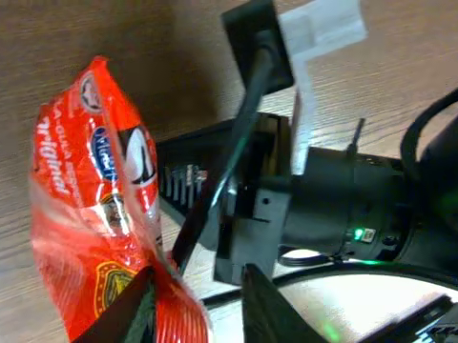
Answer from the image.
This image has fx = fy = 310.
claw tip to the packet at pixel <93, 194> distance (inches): 2
